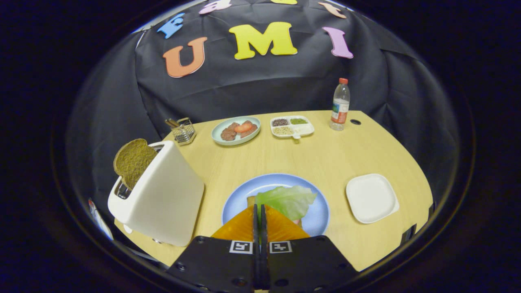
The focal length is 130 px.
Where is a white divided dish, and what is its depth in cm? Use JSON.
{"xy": [301, 129], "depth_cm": 48.3}
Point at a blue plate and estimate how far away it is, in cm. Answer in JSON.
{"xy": [263, 183], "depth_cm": 30.0}
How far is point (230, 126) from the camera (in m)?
0.563
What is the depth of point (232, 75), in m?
0.621
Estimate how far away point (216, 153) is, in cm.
44.5
